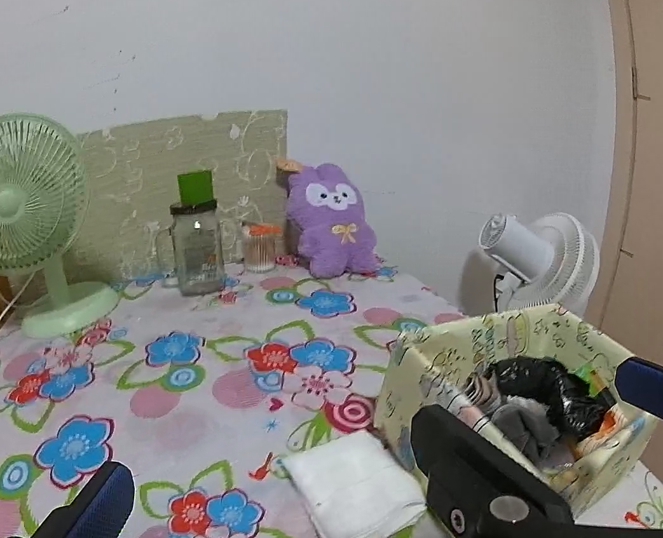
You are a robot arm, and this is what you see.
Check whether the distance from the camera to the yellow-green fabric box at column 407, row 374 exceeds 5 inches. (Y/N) Y
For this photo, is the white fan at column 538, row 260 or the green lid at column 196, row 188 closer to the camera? green lid
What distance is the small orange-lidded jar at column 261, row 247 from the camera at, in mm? 662
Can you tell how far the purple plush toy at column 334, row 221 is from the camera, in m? 0.653
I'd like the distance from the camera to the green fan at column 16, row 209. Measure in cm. 35.9
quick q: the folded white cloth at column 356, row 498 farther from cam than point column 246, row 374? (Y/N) N
